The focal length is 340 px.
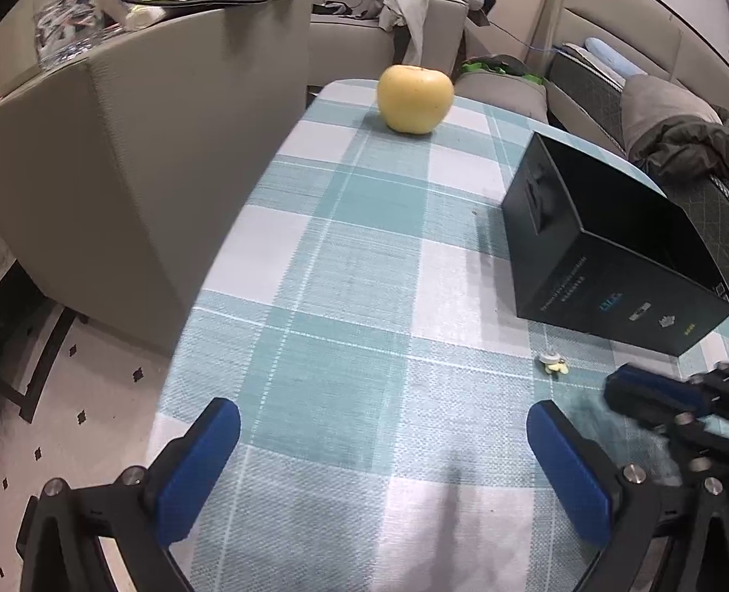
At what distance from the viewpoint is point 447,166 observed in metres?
0.281

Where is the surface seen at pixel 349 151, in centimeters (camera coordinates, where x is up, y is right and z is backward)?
(12.7, -1.4, -27.6)

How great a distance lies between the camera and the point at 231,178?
302mm

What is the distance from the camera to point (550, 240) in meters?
0.159

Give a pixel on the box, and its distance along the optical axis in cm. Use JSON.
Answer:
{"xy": [600, 255], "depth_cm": 13.6}

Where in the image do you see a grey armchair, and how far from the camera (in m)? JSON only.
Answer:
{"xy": [136, 156], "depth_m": 0.172}

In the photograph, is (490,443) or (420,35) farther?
(420,35)

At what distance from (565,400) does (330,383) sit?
128 mm

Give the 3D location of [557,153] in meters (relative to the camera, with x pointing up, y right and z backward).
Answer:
(0.108, 0.142, -0.204)

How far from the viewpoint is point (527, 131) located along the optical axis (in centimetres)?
38.6

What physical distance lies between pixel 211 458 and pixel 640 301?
22.7 cm

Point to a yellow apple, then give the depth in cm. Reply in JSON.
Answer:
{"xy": [414, 98], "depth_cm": 26.6}

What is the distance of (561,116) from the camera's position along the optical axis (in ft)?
3.810

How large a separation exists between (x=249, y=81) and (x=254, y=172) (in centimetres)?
10.4

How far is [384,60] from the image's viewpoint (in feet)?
3.413

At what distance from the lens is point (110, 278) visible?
0.276 meters

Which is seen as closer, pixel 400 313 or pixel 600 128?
pixel 400 313

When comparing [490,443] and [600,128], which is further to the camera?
[600,128]

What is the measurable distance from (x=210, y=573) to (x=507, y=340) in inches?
7.49

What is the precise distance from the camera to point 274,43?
276 mm
